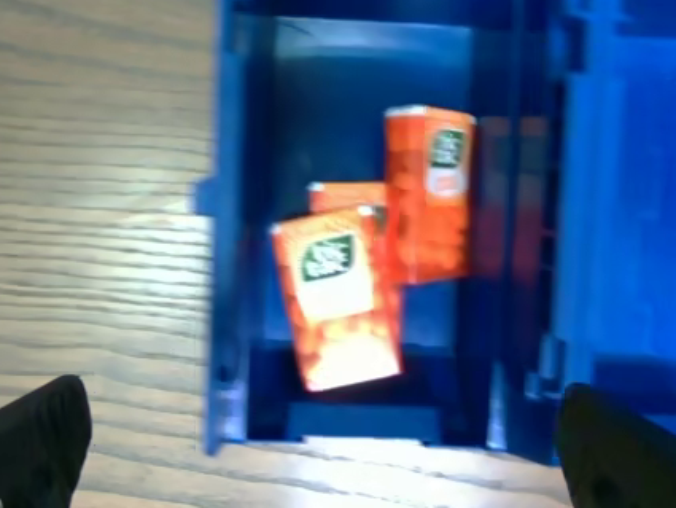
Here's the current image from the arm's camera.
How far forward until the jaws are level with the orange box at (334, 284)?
About 8.2 cm along the axis.
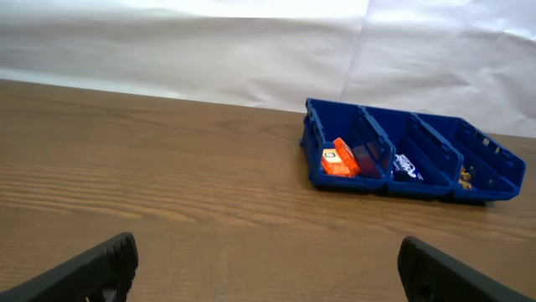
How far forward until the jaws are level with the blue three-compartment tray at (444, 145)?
About 30.4 cm along the axis.
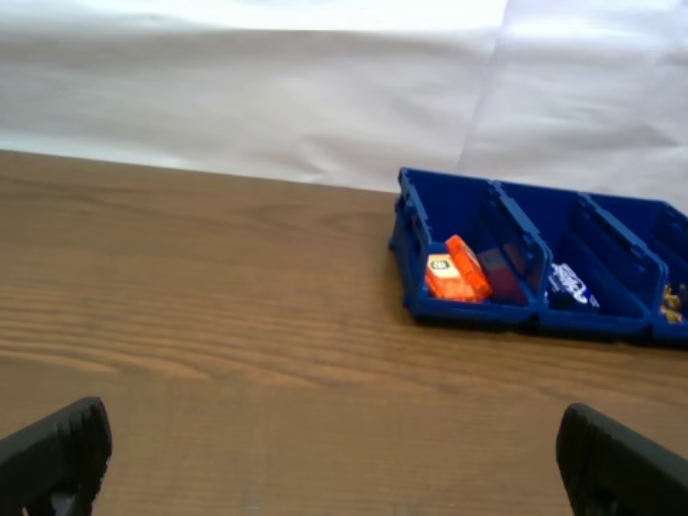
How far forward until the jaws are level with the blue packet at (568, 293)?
About 28.8 cm along the axis.
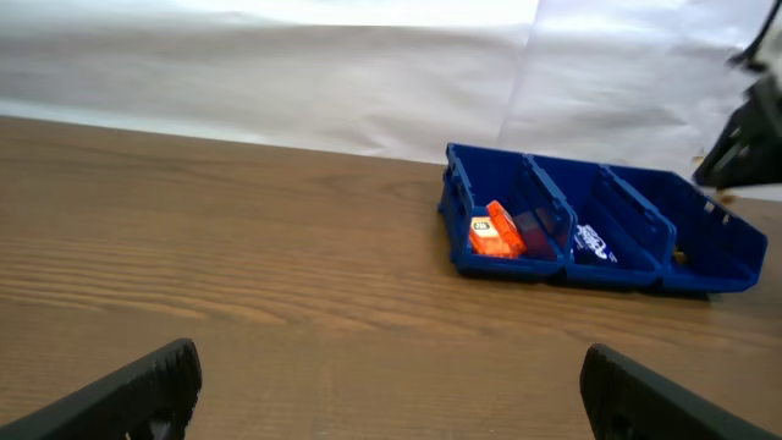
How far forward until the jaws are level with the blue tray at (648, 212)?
About 30.5 cm along the axis.
